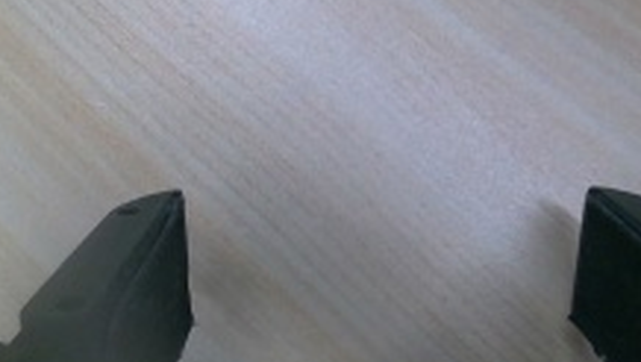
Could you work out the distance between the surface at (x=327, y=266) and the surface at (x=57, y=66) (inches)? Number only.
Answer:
2.5
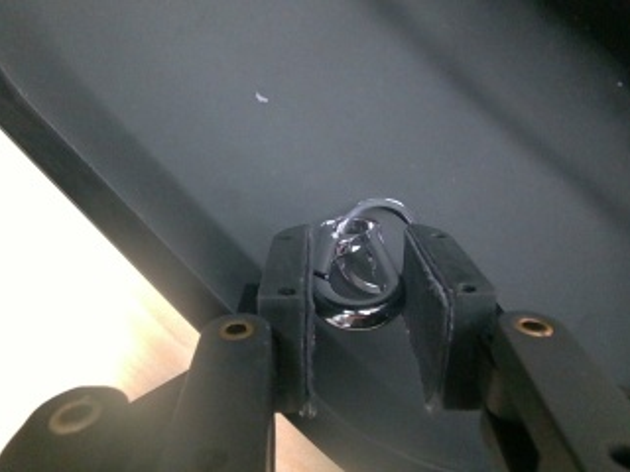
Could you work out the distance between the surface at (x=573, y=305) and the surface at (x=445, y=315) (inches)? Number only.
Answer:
3.5
